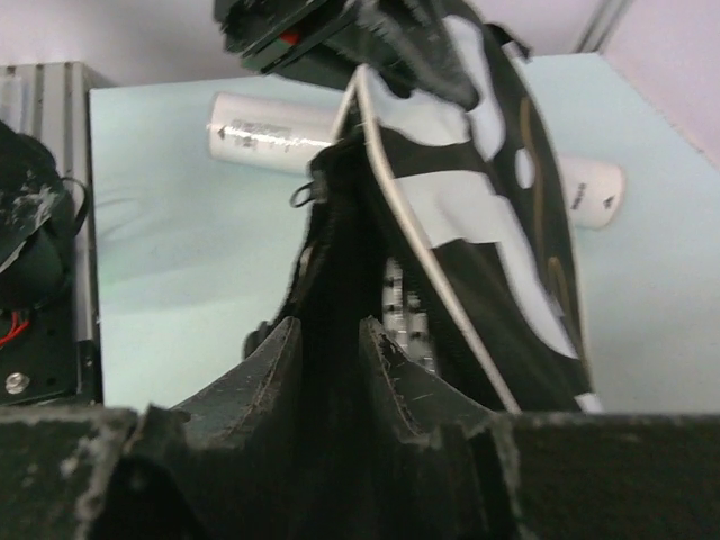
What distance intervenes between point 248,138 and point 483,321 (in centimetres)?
35.4

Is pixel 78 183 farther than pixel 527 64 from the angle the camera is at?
No

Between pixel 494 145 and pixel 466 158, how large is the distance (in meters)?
0.044

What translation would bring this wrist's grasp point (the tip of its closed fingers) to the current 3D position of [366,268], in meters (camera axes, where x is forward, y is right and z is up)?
(0.022, 0.012, 0.019)

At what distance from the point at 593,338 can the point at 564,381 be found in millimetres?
310

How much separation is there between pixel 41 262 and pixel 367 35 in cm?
29.6

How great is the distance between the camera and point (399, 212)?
0.155 metres

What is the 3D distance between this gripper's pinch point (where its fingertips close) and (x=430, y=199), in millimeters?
55

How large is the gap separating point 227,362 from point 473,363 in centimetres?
26.3

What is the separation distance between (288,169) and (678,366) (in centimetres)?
39.2

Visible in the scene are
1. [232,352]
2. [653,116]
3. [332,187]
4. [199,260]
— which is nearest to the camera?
[332,187]

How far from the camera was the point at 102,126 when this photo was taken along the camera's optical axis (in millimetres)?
494

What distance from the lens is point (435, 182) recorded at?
16.7cm

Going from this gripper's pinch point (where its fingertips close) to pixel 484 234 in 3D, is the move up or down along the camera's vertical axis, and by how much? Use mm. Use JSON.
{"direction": "up", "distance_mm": 30}

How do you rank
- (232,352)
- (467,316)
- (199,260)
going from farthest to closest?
1. (199,260)
2. (232,352)
3. (467,316)

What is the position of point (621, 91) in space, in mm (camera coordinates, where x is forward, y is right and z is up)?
(686, 360, 246)

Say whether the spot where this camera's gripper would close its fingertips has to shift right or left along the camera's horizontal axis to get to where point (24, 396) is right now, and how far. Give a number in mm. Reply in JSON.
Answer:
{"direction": "left", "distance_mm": 223}

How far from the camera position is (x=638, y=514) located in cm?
3.0

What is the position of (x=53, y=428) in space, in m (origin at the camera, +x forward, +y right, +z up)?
(0.032, -0.021, -0.011)

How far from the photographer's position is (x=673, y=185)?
22.78 inches

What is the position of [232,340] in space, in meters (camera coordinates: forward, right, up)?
(0.378, -0.101, -0.056)

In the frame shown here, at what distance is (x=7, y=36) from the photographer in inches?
19.98

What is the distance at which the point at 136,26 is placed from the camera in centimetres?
54.2

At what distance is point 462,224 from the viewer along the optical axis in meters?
0.165

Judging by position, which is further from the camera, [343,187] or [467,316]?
[343,187]

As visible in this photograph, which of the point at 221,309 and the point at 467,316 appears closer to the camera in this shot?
the point at 467,316

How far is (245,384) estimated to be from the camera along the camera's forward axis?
91 mm
